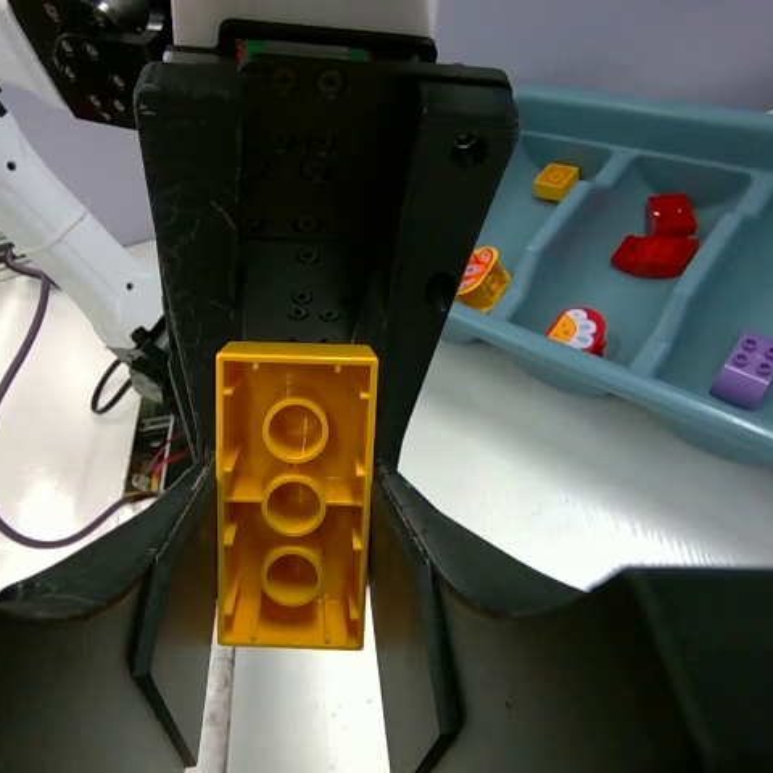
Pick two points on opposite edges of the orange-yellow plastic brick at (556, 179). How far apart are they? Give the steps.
True size ≈ 4.0 cm
Opposite edges: (542, 198), (567, 166)
Apparent size = √((567 − 542)² + (198 − 166)²) = 41 px
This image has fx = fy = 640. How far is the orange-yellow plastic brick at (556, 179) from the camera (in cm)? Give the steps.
Depth = focal length × true size ÷ apparent size = 640 × 4.0 ÷ 41 = 62.4 cm
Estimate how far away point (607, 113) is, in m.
0.59
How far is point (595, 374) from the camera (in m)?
0.43
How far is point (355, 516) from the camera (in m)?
0.13
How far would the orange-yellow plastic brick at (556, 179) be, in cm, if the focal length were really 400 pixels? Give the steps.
Depth = focal length × true size ÷ apparent size = 400 × 4.0 ÷ 41 = 39.0 cm
